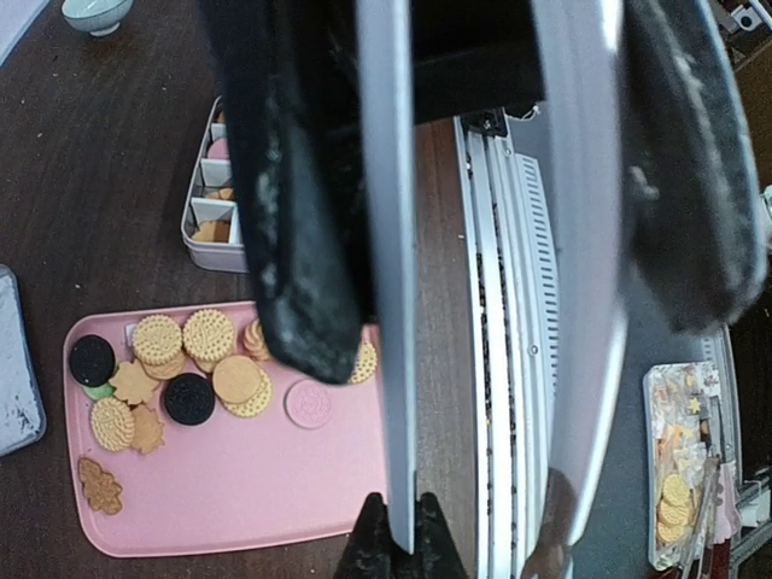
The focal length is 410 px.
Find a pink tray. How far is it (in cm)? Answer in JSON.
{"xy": [232, 483], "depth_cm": 31.2}
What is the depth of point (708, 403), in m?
0.485
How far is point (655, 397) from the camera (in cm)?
46.6
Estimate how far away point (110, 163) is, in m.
0.356
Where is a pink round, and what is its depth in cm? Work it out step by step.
Pixel: (306, 403)
Edges: (285, 404), (331, 404)
Size in the image = 331 - 285 = 46 px
Physical size ≈ 4.1 cm
Distance from the camera = focal length * physical size / size in the image = 410 * 4.1 / 46 = 36.5 cm
